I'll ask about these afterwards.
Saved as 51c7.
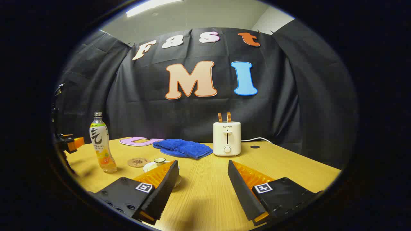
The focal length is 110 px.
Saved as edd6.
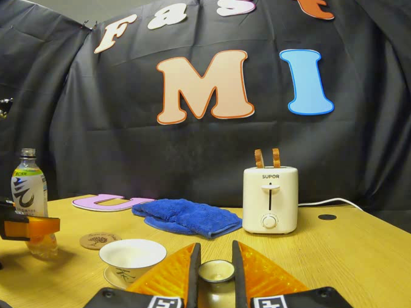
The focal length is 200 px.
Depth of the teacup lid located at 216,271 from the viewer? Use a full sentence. The teacup lid located at 216,271 sits 10.8 centimetres from the camera.
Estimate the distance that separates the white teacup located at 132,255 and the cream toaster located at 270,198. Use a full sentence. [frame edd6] The cream toaster located at 270,198 lies at a distance from the white teacup located at 132,255 of about 31.5 centimetres.
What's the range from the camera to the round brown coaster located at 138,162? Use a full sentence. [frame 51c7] Relative to the camera, the round brown coaster located at 138,162 sits at a depth of 31.3 centimetres.
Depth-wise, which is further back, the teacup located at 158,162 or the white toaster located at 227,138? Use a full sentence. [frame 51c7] Checking the teacup located at 158,162 against the white toaster located at 227,138, the farther from the camera turns out to be the white toaster.
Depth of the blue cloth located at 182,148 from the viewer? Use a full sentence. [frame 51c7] The blue cloth located at 182,148 sits 49.4 centimetres from the camera.
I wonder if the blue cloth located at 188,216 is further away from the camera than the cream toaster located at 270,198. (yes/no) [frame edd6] Yes.
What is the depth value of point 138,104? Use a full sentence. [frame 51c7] The camera is separated from point 138,104 by 82.7 centimetres.
